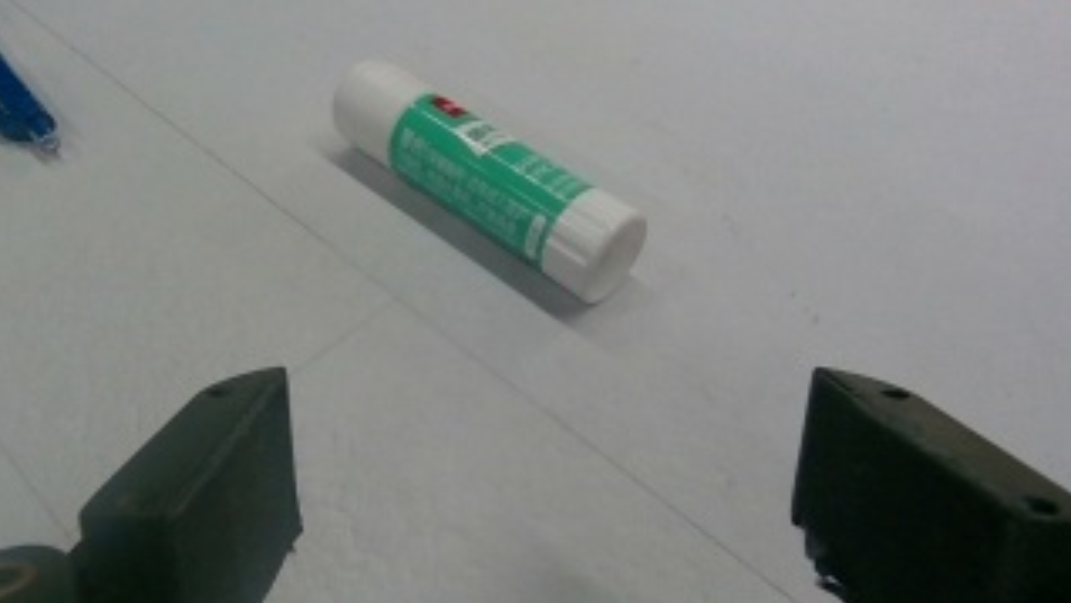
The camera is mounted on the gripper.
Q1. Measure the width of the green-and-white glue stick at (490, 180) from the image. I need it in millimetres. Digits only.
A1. 25

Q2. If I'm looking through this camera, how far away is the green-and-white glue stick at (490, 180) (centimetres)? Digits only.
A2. 18.6

